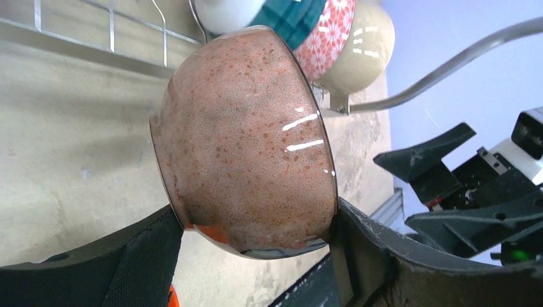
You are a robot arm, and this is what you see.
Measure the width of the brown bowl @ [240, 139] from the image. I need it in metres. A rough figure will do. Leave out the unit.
0.07
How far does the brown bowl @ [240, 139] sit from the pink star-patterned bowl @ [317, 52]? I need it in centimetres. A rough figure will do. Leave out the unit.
18
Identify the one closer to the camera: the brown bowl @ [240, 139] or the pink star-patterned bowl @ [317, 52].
brown bowl
